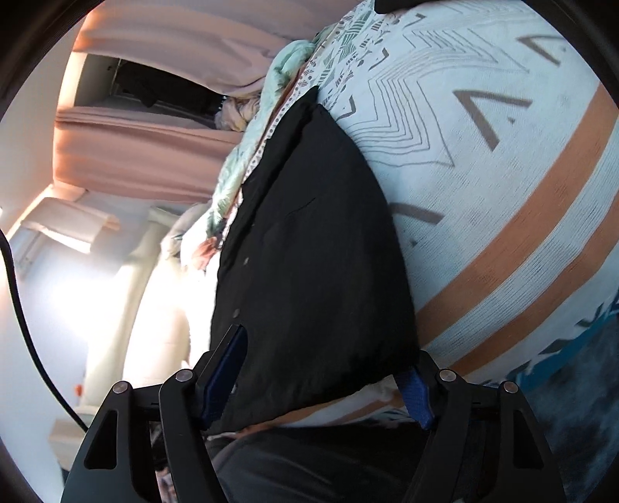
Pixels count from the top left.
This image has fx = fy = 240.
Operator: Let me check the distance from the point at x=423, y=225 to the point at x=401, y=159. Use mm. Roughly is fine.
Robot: The distance is about 49 mm.
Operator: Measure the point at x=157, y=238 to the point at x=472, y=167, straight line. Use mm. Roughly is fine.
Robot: That's roughly 2097 mm.
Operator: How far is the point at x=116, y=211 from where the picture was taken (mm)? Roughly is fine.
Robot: Close to 1596 mm.
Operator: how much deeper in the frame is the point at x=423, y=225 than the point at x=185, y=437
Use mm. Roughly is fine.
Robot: The point at x=423, y=225 sits 61 mm further back.
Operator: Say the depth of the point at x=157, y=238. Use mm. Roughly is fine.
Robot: Close to 1670 mm.
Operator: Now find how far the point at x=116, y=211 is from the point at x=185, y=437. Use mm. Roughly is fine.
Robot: roughly 2417 mm
